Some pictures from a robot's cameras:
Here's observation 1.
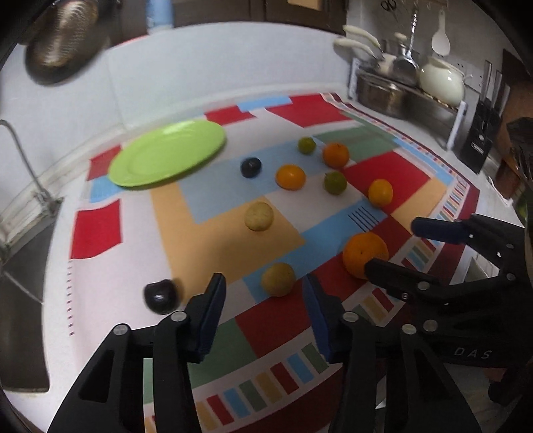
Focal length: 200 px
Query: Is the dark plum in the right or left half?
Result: Left
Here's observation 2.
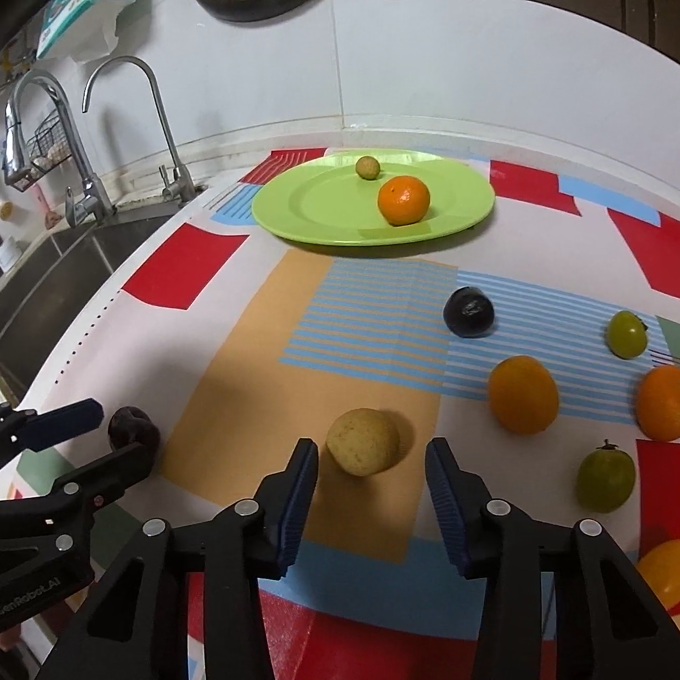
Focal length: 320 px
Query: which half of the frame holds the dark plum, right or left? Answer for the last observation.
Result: Right
